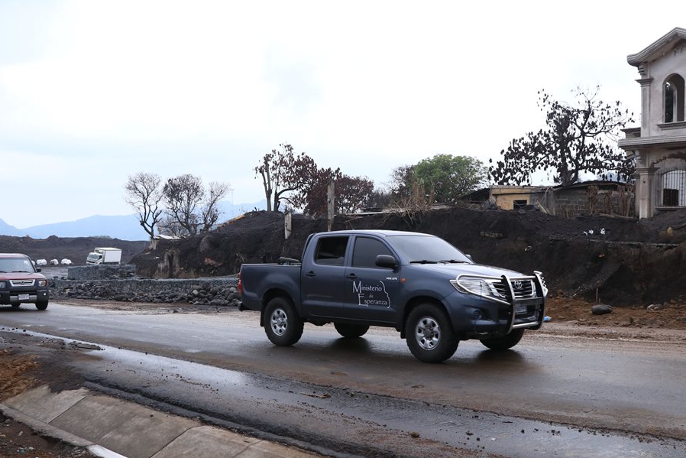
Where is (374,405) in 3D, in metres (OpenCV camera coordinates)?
(0.36, 2.02, 8.86)

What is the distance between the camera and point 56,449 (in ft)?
27.2

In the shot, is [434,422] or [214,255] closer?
[434,422]

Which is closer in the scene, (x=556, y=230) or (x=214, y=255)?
(x=556, y=230)

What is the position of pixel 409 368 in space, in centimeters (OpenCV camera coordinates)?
(98, 207, 1148)

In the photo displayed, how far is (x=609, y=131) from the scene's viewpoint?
53.6 m

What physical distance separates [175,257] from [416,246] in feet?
153

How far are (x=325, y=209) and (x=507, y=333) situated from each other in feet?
186

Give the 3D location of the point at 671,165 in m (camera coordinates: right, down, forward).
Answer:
(14.35, -2.78, 33.36)

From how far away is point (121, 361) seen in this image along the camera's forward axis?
1303 cm

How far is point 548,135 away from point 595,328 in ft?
129

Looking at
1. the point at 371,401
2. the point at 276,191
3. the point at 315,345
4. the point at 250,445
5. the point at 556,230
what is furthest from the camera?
the point at 276,191

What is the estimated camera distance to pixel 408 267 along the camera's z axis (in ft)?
39.8

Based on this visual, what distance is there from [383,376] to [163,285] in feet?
85.5

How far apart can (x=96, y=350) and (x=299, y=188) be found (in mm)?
61530

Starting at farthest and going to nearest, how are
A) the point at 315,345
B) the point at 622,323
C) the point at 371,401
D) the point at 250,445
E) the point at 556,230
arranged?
1. the point at 556,230
2. the point at 622,323
3. the point at 315,345
4. the point at 371,401
5. the point at 250,445

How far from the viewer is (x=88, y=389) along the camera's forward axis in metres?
10.7

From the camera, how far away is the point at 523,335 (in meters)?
15.5

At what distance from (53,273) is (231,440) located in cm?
6658

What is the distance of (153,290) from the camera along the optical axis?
35133mm

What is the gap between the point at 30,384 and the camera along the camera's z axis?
11.6m

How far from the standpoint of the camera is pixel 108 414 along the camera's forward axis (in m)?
9.51

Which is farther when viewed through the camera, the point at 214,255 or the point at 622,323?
the point at 214,255
